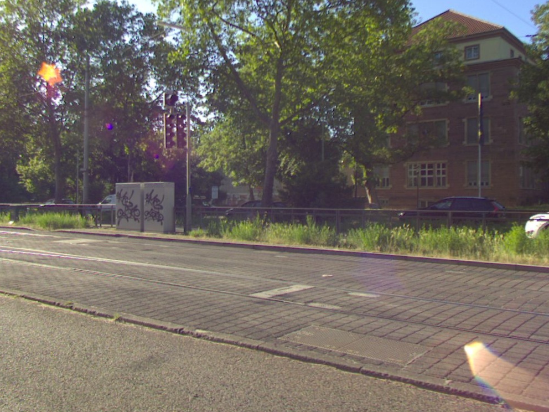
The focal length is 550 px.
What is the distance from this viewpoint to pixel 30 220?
21.9 m

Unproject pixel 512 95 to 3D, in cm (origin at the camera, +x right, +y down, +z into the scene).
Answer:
(1936, -890, 4820)

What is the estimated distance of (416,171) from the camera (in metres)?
61.7

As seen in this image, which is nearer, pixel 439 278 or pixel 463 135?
pixel 439 278

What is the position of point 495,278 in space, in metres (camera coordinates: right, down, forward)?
(3.39, 1.09, 9.20)

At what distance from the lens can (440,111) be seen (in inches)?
2346

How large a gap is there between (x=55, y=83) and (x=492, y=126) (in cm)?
4154

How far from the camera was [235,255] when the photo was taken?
39.0 feet

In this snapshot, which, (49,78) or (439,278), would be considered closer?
(439,278)

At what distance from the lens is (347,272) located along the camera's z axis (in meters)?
9.59

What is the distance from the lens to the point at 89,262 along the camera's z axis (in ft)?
33.0

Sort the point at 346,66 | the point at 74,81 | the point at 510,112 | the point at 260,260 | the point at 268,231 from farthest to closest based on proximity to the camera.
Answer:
the point at 510,112
the point at 74,81
the point at 346,66
the point at 268,231
the point at 260,260

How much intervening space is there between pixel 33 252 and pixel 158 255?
3.04m

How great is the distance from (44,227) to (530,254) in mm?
16409

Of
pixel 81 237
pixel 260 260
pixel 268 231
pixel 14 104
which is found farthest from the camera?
pixel 14 104

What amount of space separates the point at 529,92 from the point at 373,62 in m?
25.7

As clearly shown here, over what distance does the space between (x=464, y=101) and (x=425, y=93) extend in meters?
7.78

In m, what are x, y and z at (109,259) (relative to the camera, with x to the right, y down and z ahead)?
(-3.30, 1.04, 10.77)

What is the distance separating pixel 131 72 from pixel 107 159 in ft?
119

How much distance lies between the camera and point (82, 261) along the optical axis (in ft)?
34.0

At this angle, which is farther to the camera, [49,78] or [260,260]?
[49,78]

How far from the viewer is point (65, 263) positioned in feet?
33.4

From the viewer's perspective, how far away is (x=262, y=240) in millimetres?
14755
